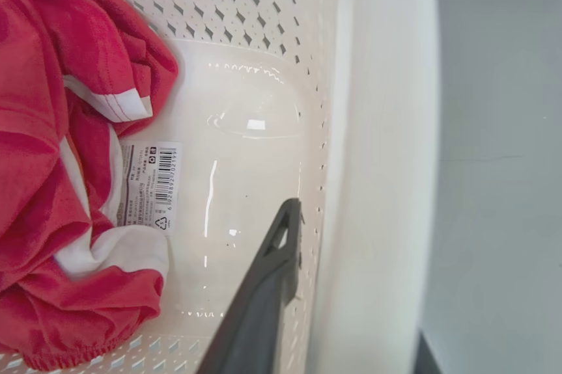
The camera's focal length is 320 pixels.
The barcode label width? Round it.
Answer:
3 cm
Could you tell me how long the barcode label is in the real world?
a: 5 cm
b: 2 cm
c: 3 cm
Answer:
a
